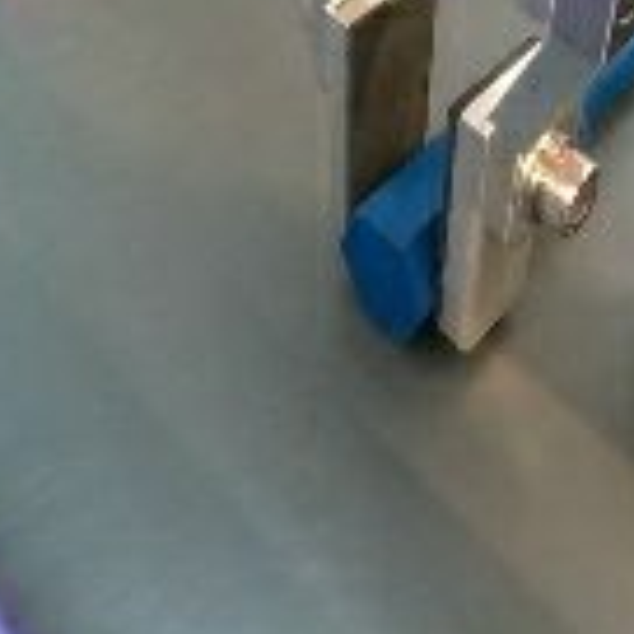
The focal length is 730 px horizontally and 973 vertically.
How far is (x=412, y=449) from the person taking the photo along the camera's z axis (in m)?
0.136

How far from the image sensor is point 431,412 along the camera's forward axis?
140mm

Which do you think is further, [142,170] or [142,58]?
[142,58]

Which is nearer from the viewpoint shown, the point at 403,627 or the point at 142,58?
the point at 403,627

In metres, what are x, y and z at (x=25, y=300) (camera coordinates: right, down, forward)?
(-0.063, -0.002, 0.164)

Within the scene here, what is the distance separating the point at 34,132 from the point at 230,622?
0.117 meters

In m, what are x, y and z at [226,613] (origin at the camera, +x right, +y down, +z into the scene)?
(-0.015, 0.038, 0.123)

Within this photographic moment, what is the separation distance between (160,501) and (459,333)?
61mm

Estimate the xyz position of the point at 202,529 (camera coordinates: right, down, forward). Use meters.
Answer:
(-0.020, 0.029, 0.132)

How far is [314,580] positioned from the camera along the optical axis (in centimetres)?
12.5

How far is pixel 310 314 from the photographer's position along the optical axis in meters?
0.155

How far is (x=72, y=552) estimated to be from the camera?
5.19 inches

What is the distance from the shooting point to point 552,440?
134 mm

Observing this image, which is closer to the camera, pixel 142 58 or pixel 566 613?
pixel 566 613

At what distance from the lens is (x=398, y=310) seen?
14.6cm

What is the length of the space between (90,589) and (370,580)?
49mm

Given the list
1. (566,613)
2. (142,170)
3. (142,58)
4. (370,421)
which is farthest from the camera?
(142,58)

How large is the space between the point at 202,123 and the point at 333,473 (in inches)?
3.39

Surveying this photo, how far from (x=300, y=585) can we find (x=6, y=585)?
0.170 ft

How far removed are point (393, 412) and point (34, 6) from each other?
0.151 m

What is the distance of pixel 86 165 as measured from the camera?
0.186 m

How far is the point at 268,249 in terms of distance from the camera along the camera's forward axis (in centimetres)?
16.6

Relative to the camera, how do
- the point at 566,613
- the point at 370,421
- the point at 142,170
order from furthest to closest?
1. the point at 142,170
2. the point at 370,421
3. the point at 566,613
